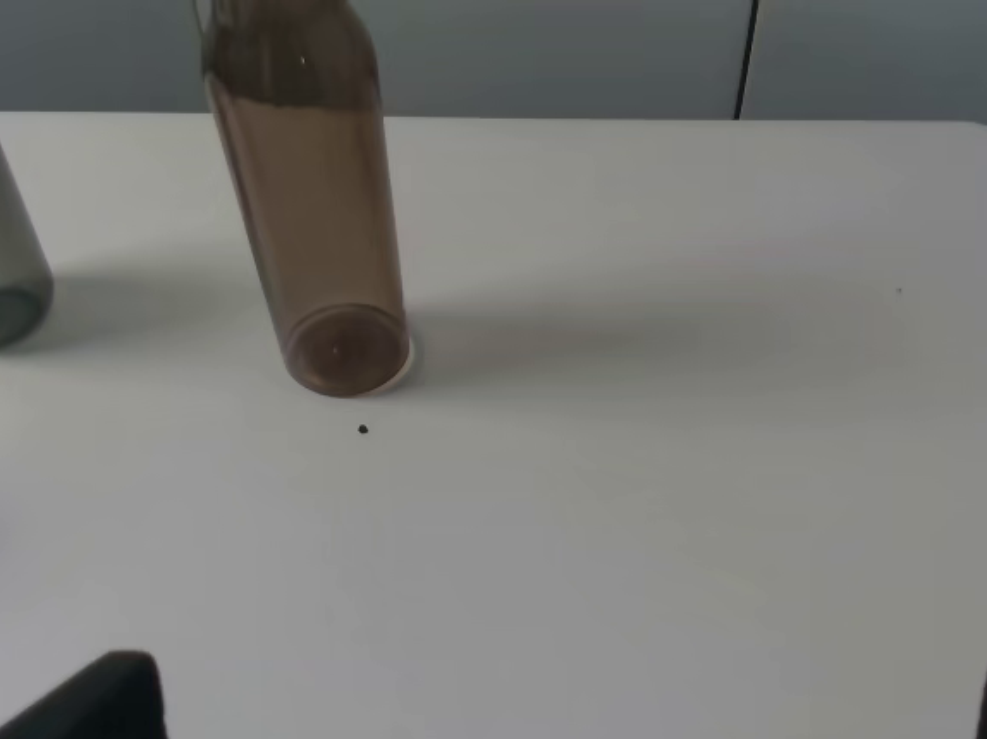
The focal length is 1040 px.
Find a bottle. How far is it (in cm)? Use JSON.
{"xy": [313, 207], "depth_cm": 40.9}
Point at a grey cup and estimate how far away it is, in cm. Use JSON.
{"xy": [11, 250], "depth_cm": 49.2}
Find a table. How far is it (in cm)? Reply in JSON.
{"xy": [707, 432], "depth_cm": 49.4}
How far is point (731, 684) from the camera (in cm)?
41.0
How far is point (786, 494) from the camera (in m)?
0.472
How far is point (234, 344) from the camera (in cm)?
51.9
